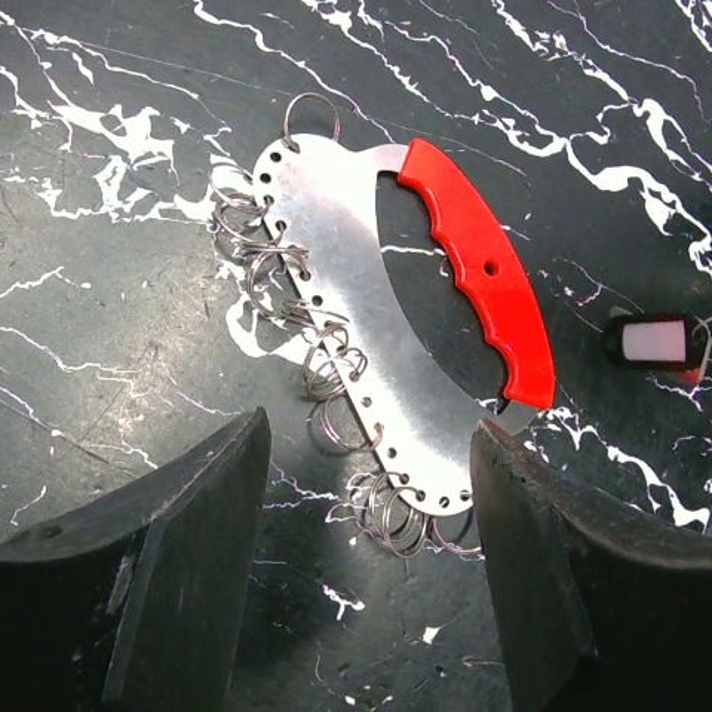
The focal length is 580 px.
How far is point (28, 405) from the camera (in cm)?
17.5
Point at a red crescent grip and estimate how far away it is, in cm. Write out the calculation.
Location: (481, 289)
Endpoints: (419, 138), (549, 406)
Span in the image = sqrt((549 - 419)**2 + (406 - 138)**2) = 298 px
Physical span ~ 11.7 cm
Distance from the camera = focal length * physical span / span in the image = 580 * 11.7 / 298 = 22.8 cm
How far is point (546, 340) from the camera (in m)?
0.232
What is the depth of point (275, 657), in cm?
18.4
